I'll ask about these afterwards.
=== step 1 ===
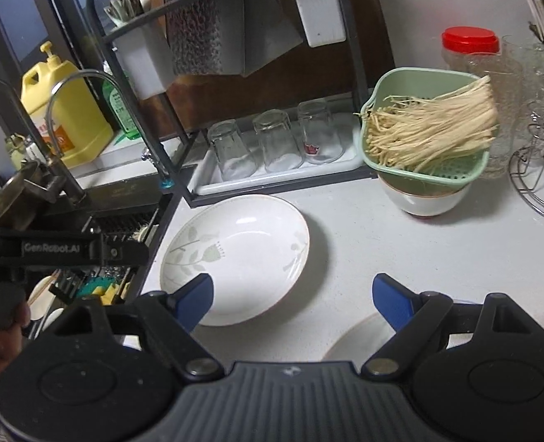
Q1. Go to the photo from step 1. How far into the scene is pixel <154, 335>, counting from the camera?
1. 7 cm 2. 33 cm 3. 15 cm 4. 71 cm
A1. 1. 7 cm

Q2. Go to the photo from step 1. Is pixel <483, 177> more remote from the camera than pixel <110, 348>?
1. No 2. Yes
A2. 2. Yes

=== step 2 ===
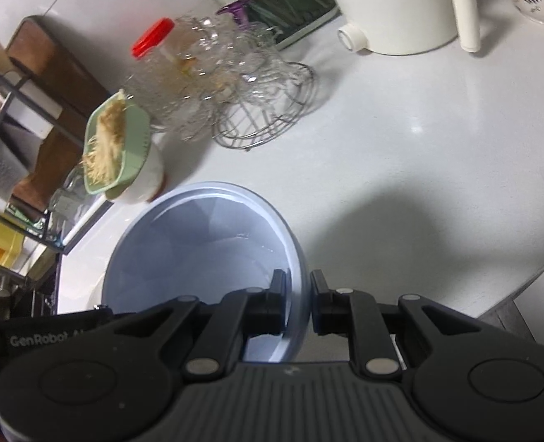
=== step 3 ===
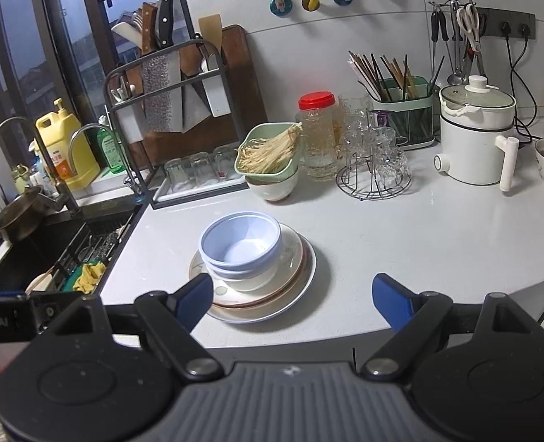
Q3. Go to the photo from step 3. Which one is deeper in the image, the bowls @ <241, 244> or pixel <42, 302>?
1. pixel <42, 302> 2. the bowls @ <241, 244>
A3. 2. the bowls @ <241, 244>

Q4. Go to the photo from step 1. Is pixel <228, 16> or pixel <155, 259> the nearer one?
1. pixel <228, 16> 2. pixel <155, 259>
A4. 1. pixel <228, 16>

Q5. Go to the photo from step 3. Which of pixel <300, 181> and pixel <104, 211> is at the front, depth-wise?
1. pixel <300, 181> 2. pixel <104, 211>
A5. 1. pixel <300, 181>

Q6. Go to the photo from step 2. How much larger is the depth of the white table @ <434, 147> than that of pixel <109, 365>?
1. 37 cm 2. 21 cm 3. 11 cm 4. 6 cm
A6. 2. 21 cm

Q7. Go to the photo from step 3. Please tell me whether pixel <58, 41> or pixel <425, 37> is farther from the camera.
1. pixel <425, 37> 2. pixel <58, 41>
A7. 2. pixel <58, 41>

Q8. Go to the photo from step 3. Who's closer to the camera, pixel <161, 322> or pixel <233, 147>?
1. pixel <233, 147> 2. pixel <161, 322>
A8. 2. pixel <161, 322>

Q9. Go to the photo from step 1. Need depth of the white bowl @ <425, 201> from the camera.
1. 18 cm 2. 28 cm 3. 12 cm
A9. 2. 28 cm

